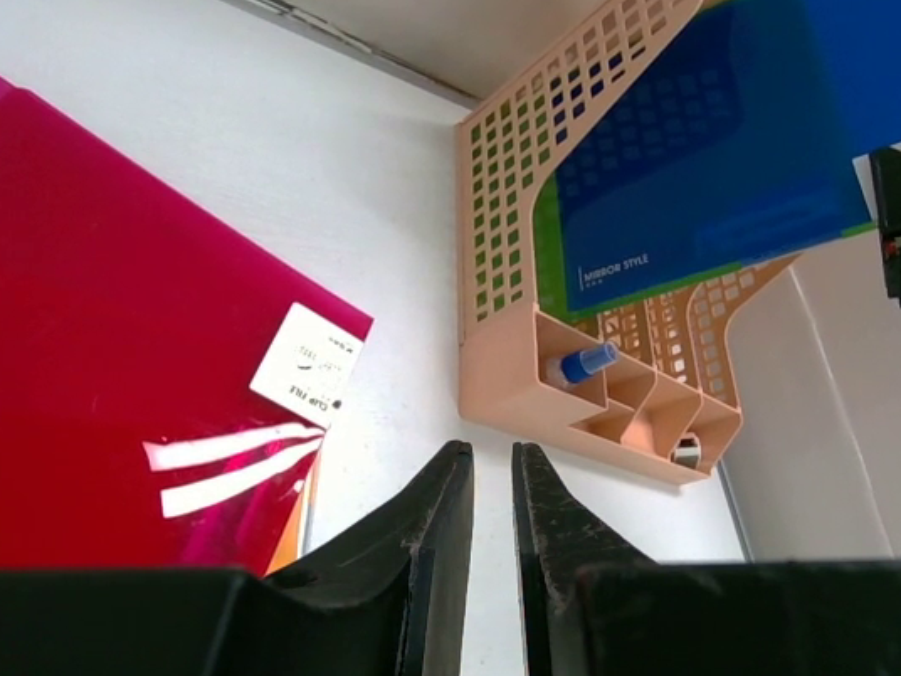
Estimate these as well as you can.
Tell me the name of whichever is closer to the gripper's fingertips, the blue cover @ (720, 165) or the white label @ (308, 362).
white label

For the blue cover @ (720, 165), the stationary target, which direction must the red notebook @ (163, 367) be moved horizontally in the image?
right

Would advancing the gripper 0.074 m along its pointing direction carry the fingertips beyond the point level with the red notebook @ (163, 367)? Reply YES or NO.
NO

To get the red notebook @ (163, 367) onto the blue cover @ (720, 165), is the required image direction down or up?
up

